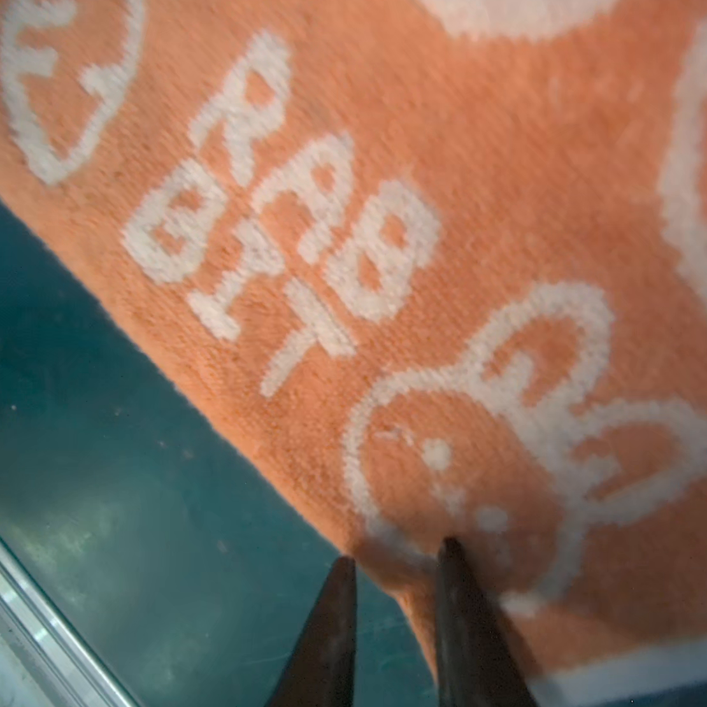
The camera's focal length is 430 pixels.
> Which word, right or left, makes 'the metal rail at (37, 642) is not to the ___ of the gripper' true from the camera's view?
right
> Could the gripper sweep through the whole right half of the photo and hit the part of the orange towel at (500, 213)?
yes
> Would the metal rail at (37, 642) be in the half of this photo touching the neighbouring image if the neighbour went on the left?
yes
